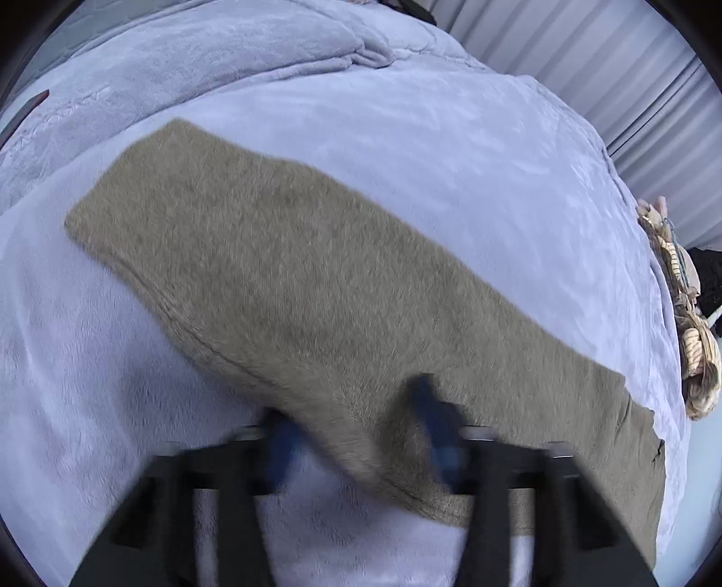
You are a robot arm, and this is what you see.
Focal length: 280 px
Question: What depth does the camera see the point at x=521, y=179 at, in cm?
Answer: That's 22.8cm.

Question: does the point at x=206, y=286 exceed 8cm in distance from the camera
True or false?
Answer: true

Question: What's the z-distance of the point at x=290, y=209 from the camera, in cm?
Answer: I'd estimate 13.0cm.

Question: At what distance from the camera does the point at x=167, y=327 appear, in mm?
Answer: Looks like 95mm.

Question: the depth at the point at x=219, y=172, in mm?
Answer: 126mm.

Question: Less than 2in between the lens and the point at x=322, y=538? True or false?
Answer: false

